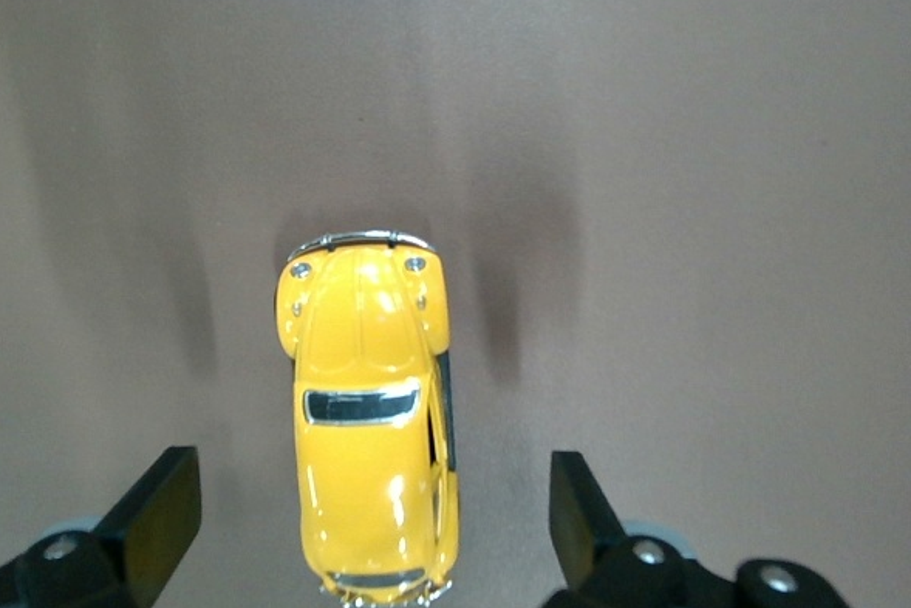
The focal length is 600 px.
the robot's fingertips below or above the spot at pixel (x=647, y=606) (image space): Above.
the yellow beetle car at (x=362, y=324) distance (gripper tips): 1.7 in.
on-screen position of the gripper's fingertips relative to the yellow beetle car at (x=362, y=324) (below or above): Below.
